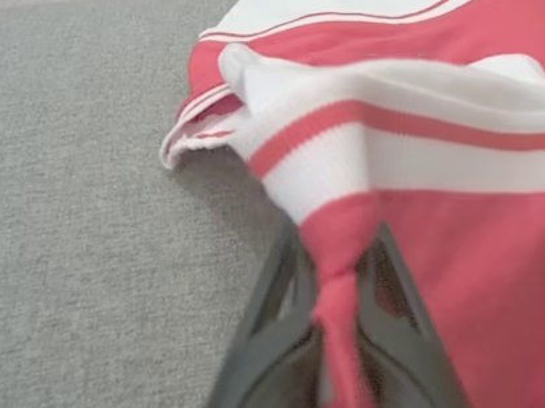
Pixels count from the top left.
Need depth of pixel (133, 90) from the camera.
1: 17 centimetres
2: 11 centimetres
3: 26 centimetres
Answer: 3: 26 centimetres
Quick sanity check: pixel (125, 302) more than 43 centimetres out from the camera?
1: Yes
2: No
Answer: 2: No
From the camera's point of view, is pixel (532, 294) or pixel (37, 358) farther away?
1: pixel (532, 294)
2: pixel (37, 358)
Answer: 2: pixel (37, 358)
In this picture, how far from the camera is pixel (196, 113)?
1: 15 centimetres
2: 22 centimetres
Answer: 2: 22 centimetres
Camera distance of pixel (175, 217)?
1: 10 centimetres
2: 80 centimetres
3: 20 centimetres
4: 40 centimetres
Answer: 3: 20 centimetres
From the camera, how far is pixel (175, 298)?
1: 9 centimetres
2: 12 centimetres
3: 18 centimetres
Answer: 3: 18 centimetres
